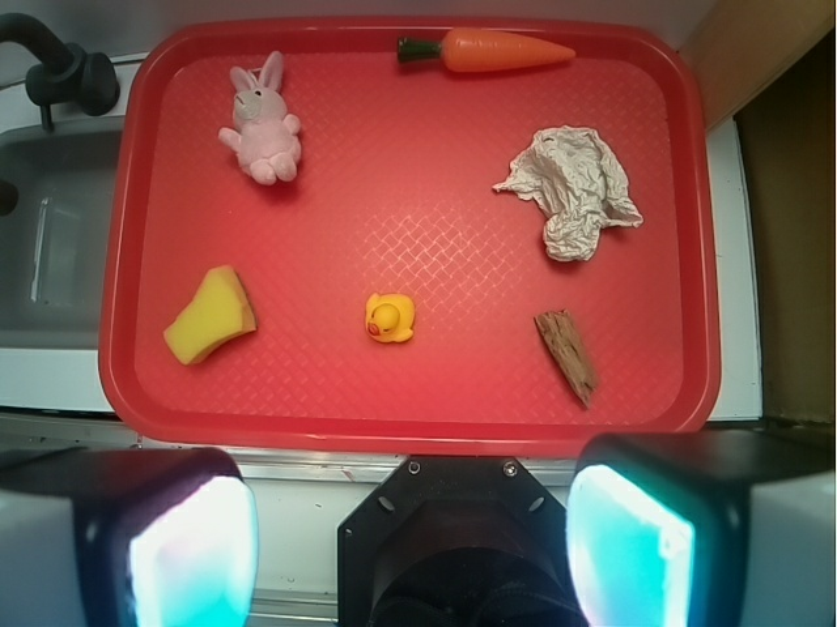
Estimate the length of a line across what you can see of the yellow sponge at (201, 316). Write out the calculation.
Actual size ≈ 5.8 cm
Endpoints: (165, 338), (245, 292)
Apparent size = sqrt((245 - 165)^2 + (338 - 292)^2) = 92 px
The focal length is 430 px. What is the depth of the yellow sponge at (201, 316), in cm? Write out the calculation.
Distance = focal length * actual size / apparent size = 430 * 5.8 / 92 = 27.1 cm
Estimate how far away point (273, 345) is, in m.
0.294
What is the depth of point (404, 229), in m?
0.298
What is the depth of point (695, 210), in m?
0.282
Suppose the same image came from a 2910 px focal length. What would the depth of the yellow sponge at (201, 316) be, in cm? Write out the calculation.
Distance = focal length * actual size / apparent size = 2910 * 5.8 / 92 = 183.5 cm
